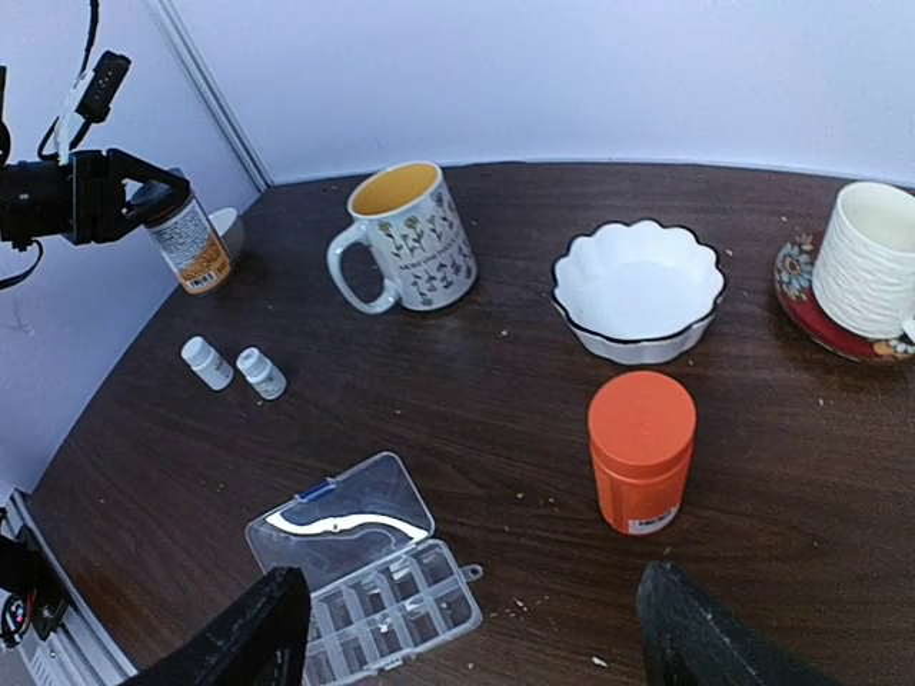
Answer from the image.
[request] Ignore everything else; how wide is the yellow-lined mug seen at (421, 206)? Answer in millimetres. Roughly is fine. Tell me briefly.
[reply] 123 mm wide.
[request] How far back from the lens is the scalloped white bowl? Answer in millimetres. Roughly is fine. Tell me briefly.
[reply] Looks like 395 mm.
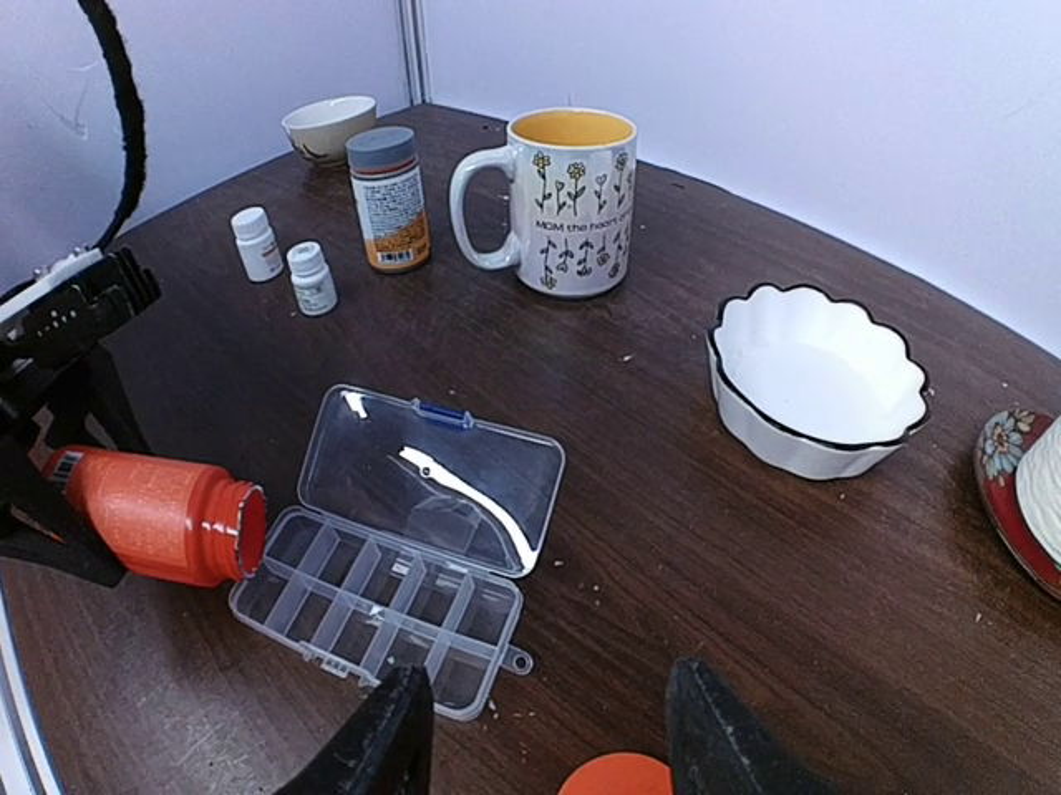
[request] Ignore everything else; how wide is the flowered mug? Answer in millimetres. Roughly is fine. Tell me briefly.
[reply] 121 mm wide.
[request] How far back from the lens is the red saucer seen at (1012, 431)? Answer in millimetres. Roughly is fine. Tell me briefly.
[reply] Looks like 287 mm.
